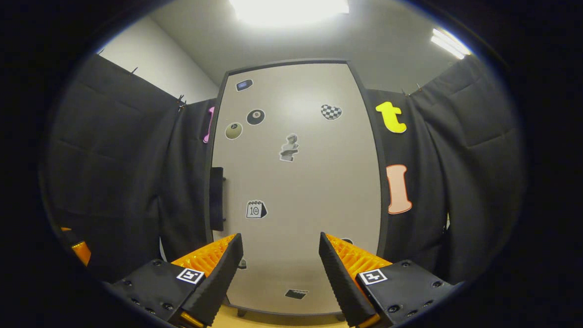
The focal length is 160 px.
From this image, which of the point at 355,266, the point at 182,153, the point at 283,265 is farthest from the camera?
the point at 182,153

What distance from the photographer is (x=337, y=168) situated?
0.904 feet

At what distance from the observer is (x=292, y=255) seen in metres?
0.249

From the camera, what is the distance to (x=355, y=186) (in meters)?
0.263

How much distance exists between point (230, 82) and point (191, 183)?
810mm

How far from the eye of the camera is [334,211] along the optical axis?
0.849ft

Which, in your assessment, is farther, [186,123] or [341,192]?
[186,123]

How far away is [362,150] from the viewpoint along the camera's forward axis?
27.5cm

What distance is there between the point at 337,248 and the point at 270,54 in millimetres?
2523

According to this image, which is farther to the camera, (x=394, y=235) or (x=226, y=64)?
(x=226, y=64)

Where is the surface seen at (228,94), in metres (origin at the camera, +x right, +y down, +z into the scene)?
(-0.163, -0.211, 0.360)

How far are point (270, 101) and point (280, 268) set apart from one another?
1.329 feet

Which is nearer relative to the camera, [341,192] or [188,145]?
[341,192]

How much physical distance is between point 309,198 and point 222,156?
8.06 inches

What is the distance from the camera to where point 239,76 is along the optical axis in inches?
14.79

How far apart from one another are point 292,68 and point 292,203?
38.0 cm

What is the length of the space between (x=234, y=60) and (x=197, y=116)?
1.479 metres

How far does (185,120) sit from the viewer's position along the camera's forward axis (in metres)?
1.064

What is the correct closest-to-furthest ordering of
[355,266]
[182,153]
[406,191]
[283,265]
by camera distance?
1. [355,266]
2. [283,265]
3. [406,191]
4. [182,153]

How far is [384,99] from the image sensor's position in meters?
0.908

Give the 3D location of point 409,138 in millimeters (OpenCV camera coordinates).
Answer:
(772, -195, 809)

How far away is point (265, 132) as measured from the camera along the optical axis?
1.034ft

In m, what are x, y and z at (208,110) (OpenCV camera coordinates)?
(-0.648, -0.492, 1.071)
